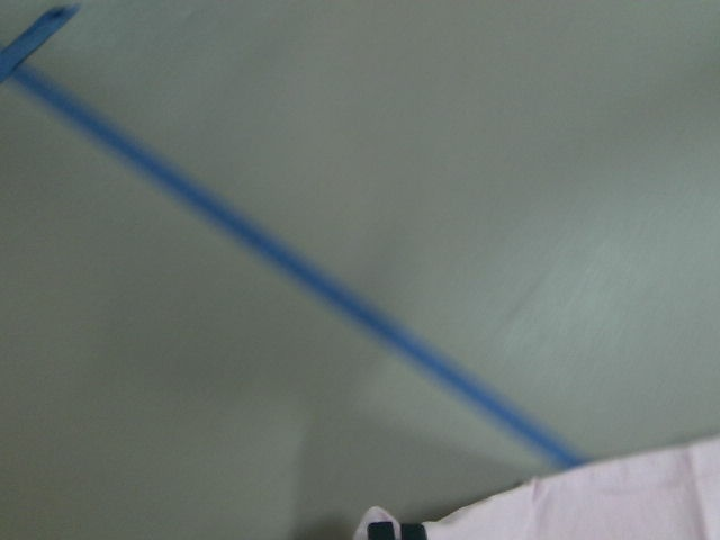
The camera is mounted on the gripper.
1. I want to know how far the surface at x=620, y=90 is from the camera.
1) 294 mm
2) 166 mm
1
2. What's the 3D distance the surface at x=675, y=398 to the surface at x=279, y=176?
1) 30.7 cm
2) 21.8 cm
2
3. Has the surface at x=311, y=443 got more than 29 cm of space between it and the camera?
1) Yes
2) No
2
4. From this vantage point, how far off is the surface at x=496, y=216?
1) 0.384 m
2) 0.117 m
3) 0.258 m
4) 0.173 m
3
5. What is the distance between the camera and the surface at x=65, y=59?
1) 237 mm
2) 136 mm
1
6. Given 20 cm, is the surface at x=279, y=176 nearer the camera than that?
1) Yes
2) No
2
